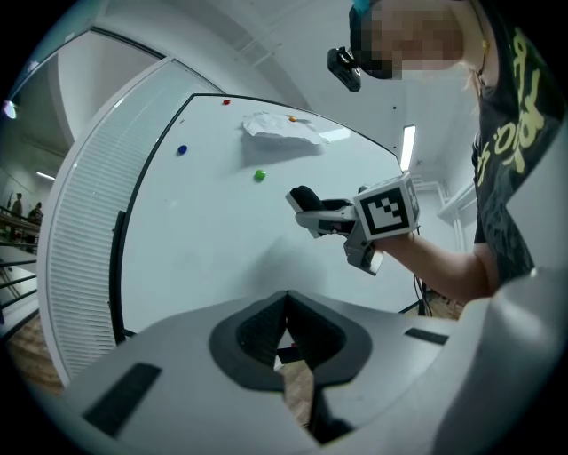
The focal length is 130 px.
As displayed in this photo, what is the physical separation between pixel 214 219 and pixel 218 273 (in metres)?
0.12

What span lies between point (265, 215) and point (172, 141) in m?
0.35

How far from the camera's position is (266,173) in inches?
13.39

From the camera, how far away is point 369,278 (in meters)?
0.35

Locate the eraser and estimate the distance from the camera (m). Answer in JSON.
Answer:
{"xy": [303, 198], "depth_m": 0.240}

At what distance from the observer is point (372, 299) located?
0.34 metres

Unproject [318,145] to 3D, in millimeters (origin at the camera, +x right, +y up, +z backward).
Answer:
(120, 292, -426)

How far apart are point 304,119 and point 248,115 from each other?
217 mm

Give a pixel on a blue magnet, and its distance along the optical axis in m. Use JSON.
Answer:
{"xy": [181, 149], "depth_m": 0.278}

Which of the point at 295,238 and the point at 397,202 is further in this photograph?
the point at 295,238

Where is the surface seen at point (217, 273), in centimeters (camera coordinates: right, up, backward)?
(-13.7, -9.4, -25.2)

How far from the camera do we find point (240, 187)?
1.018ft

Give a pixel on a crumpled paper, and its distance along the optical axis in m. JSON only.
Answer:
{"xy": [280, 127], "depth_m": 0.386}

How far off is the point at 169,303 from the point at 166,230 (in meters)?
0.15

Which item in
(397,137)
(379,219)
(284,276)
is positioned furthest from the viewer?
(397,137)

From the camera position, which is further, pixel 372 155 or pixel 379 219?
pixel 372 155

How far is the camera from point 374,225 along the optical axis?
154 millimetres

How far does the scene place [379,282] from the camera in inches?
14.26

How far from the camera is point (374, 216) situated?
15.0cm

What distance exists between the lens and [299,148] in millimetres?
395
